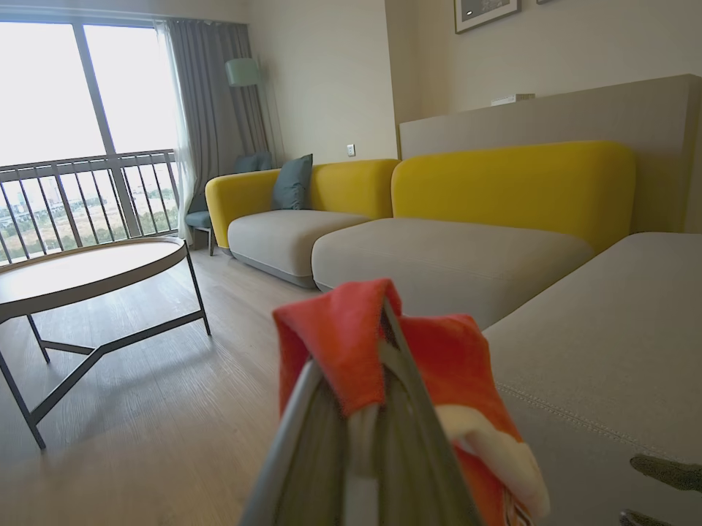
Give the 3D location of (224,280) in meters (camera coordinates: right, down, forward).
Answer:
(-0.813, 0.109, 2.350)

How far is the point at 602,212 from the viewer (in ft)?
3.870

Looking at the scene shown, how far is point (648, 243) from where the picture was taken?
3.205 feet

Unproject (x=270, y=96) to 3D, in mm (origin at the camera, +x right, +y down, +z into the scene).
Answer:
(-757, -1570, 3352)

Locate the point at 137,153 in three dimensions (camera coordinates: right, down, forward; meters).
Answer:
(-1.833, -0.949, 3.112)

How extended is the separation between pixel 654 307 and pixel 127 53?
12.415ft

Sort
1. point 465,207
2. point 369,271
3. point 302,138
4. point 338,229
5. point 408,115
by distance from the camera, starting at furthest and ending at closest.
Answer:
point 302,138, point 408,115, point 338,229, point 465,207, point 369,271

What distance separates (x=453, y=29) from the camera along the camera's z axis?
2.046 metres

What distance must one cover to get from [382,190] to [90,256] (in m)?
1.413

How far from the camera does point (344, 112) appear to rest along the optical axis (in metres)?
2.592

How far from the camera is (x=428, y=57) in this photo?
2.230 m

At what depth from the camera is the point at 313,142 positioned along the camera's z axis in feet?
9.889

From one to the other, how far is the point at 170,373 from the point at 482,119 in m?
1.784

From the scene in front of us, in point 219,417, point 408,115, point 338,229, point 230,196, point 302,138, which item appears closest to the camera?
point 219,417

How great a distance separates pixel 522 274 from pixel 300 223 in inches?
53.56

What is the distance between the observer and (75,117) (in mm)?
2797

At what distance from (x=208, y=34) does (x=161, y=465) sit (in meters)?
3.382

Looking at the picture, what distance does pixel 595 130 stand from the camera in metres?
1.334

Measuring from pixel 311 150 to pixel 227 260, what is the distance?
3.795 feet

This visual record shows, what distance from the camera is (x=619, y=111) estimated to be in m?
1.251

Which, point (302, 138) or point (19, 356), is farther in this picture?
point (302, 138)

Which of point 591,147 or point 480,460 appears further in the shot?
point 591,147

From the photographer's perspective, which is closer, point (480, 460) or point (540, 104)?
point (480, 460)
